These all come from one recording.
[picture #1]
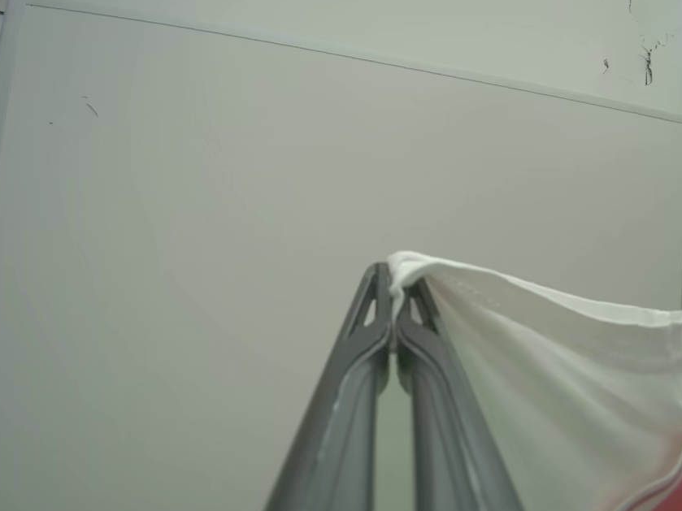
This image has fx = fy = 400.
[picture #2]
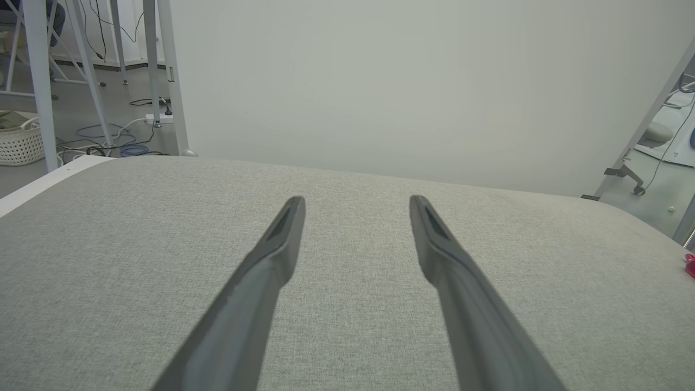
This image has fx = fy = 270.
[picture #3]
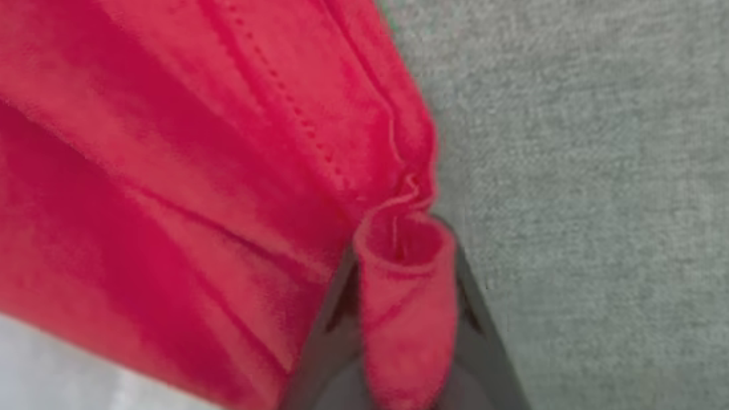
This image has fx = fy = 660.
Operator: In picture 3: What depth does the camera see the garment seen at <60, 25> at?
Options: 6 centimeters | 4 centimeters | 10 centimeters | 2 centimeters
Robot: 10 centimeters
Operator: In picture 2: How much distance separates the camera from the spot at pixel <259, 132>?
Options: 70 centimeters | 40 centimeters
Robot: 70 centimeters
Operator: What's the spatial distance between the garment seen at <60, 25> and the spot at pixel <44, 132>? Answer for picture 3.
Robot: 2 centimeters.
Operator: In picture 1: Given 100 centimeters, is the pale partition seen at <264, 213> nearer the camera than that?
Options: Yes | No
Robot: Yes
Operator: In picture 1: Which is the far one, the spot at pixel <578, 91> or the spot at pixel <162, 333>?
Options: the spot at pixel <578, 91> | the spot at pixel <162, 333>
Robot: the spot at pixel <578, 91>
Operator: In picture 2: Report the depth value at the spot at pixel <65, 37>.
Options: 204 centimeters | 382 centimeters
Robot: 204 centimeters
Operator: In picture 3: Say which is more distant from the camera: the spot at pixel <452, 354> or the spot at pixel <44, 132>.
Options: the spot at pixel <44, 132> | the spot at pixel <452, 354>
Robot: the spot at pixel <44, 132>
